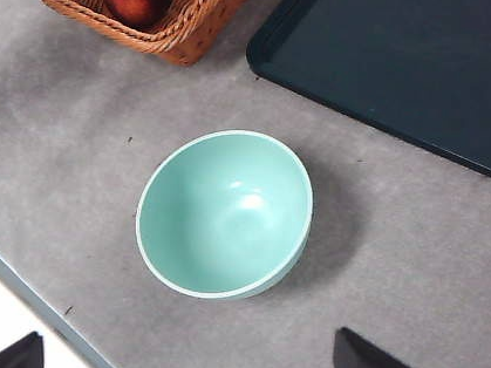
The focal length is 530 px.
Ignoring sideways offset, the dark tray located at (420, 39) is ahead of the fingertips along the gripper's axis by 0.32 m.
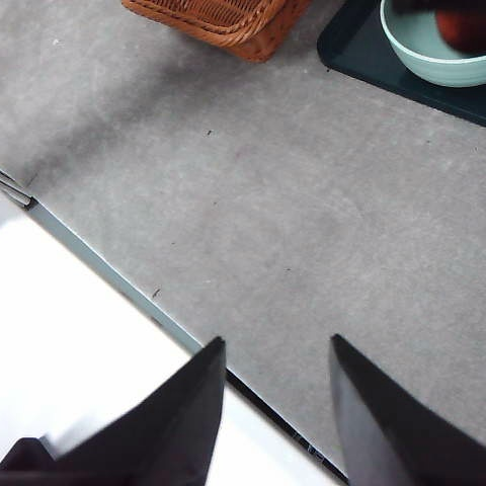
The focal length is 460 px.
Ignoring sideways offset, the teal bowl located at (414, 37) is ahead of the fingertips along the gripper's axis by 0.29 m.
